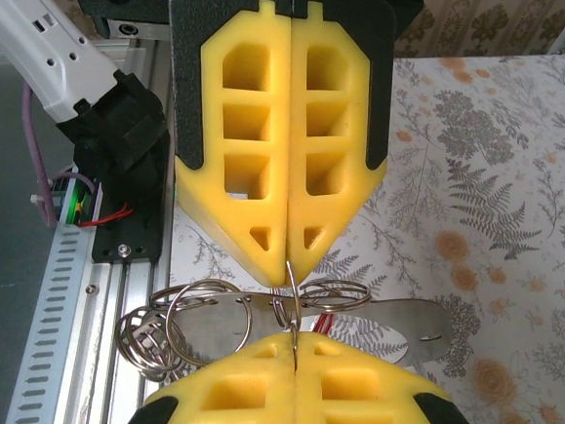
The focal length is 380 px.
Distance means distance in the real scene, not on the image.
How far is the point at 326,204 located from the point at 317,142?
1.5cm

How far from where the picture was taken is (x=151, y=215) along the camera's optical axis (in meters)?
0.439

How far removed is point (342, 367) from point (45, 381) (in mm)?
381

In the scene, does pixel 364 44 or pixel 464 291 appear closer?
pixel 364 44

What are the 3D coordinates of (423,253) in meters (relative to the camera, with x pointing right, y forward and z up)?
(0.161, 0.434, -0.048)

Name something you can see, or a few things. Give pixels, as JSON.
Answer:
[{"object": "flat metal key", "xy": [423, 327]}]

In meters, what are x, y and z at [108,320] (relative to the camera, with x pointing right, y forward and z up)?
(-0.173, 0.382, -0.108)

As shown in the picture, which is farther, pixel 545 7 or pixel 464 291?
pixel 545 7

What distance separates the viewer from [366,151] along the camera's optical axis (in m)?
0.092

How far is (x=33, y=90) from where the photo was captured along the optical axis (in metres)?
0.326

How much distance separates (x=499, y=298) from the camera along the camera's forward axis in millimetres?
407

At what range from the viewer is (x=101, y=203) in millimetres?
448

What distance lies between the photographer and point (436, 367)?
1.201 ft

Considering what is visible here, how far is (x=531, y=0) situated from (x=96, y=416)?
2.865 ft

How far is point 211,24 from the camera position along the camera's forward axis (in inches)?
3.09

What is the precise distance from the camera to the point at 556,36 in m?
0.715

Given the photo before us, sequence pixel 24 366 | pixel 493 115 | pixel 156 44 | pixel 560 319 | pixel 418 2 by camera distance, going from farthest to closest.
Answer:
pixel 156 44 > pixel 493 115 > pixel 560 319 > pixel 24 366 > pixel 418 2

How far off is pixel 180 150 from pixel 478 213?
0.469 meters
